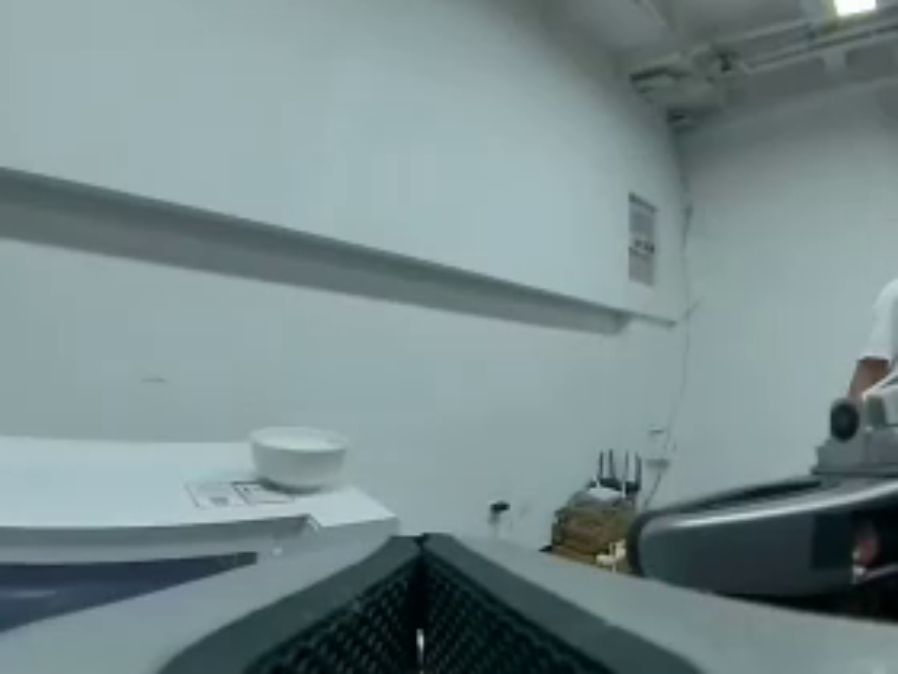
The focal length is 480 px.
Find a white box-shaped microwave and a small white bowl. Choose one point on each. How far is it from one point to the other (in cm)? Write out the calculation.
White box-shaped microwave: at (101, 531), depth ≈ 29.9 cm
Small white bowl: at (296, 450), depth ≈ 42.8 cm
Offset in the image plane ≈ 12.4 cm
Depth offset = 42.8 - 29.9 = 12.9 cm
Total distance = sqrt(offset in the image plane^2 + depth offset^2) = sqrt(12.4^2 + 12.9^2) = 17.9 cm
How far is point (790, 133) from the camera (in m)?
2.797
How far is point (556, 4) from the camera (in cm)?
240.9
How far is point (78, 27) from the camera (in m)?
1.028
